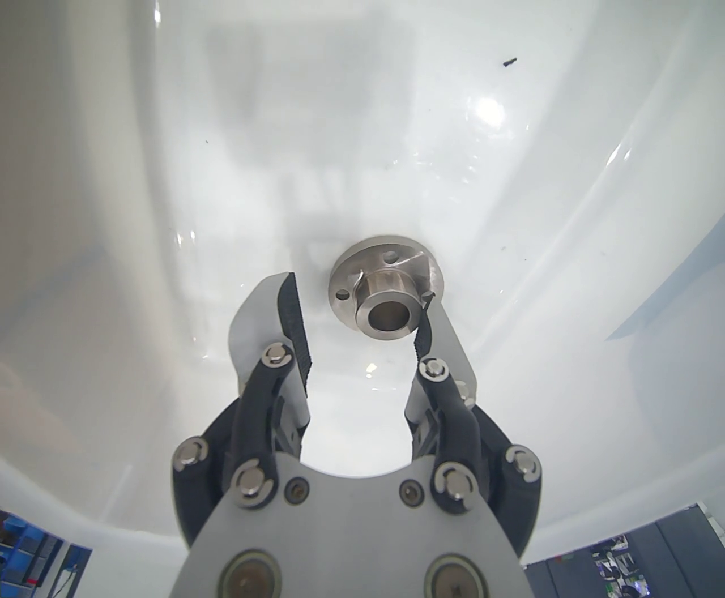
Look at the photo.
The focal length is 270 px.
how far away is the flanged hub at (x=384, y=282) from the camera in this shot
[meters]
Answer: 0.117 meters
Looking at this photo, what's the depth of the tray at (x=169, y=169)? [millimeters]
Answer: 103 millimeters
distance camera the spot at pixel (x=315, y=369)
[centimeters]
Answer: 17.7 centimeters
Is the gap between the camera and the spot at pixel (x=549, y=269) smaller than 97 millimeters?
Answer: No
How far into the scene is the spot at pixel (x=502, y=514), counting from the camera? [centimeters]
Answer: 6.2 centimeters
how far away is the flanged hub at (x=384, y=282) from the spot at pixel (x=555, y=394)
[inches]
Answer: 7.7 inches
